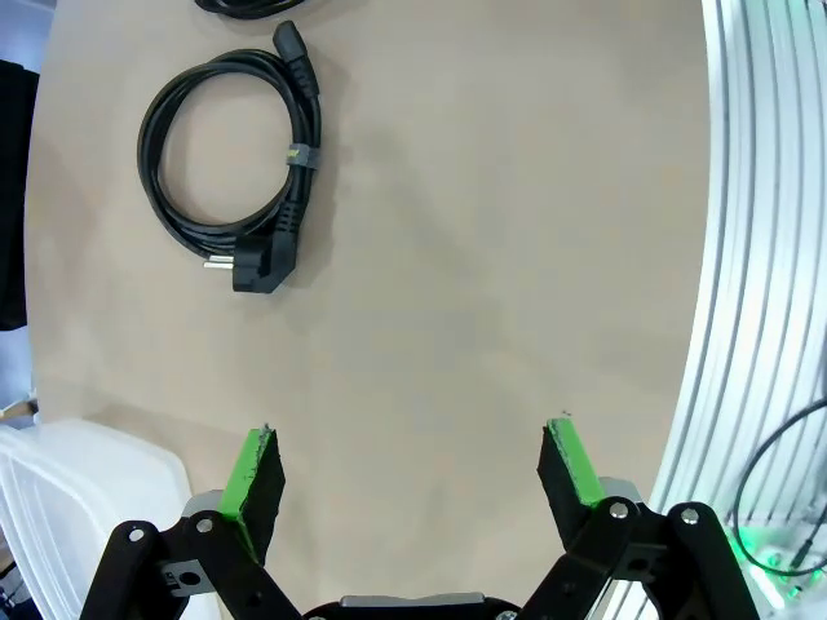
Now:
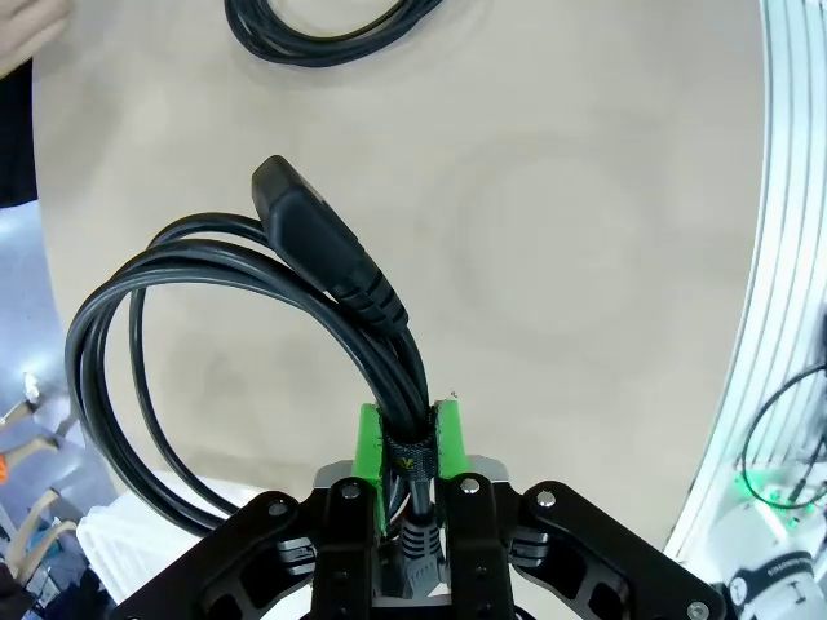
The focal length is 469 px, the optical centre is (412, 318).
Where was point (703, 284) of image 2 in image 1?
[647, 231]
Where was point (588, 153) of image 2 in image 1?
[498, 79]
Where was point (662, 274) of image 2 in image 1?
[591, 214]
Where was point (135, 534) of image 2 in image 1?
[18, 447]
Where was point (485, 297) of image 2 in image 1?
[382, 232]
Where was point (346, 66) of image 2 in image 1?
[278, 14]
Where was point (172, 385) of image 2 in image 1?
[97, 322]
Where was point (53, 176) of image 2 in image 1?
[44, 120]
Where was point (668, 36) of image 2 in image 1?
out of view
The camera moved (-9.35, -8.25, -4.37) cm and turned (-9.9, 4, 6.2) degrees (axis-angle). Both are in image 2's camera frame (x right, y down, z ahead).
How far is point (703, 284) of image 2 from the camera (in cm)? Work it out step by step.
In image 1: (647, 231)
Lens distortion: too large to triangulate
Estimated depth ≈ 28.4 cm
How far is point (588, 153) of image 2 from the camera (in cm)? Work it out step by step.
In image 1: (498, 79)
Lens distortion: too large to triangulate
Estimated depth ≈ 26.7 cm
